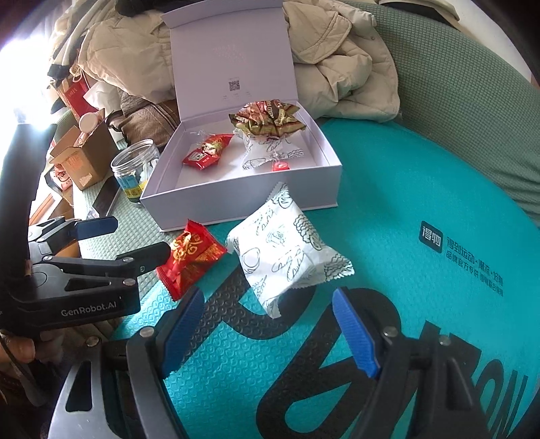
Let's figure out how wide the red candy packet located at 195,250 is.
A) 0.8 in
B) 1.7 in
B)
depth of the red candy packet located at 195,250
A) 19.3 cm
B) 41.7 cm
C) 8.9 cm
A)
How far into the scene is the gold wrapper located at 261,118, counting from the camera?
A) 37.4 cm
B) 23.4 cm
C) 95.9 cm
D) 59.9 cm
B)
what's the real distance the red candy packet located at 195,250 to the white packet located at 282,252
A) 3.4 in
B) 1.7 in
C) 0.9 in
A)
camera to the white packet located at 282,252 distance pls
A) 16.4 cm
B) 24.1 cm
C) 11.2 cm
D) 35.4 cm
A)
